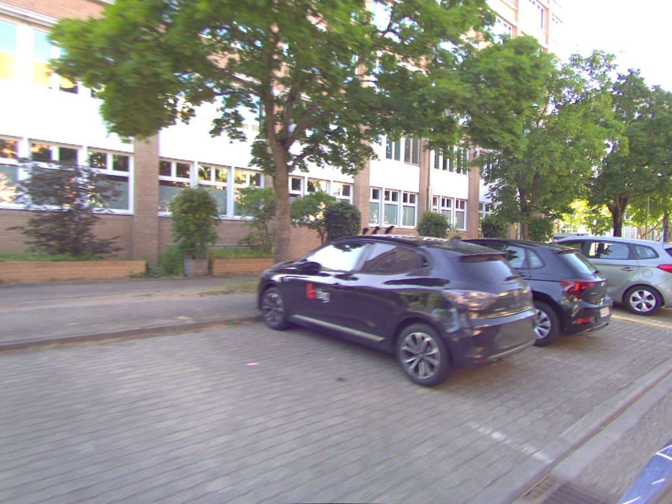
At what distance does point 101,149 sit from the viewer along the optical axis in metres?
14.7

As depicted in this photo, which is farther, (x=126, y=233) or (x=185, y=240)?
(x=126, y=233)

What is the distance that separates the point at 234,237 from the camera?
58.5 feet

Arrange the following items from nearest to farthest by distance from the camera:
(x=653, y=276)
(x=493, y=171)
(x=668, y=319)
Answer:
(x=668, y=319), (x=653, y=276), (x=493, y=171)

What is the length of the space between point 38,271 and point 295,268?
724cm

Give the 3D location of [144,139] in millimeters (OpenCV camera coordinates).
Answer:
(-3532, -1994, 7663)

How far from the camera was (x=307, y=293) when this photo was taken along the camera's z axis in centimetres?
550

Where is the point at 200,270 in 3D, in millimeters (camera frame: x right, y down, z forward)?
(-3773, 493, 11599)

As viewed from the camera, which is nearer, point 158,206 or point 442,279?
point 442,279

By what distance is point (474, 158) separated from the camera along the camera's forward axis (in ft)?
55.9

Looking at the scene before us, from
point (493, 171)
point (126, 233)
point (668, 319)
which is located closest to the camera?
point (668, 319)

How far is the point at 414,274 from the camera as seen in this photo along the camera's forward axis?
438cm

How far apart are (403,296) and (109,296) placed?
5.85 meters

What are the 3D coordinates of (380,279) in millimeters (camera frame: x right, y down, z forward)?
(503, 301, 4677)

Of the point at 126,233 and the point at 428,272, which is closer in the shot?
the point at 428,272

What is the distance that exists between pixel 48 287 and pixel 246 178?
10.7m

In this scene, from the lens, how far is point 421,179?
84.4 ft

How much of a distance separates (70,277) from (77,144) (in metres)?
6.26

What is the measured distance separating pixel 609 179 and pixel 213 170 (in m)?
20.1

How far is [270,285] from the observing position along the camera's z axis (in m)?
6.30

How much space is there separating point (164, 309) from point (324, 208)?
10.2m

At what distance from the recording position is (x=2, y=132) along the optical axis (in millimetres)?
12752

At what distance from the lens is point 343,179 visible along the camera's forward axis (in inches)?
855
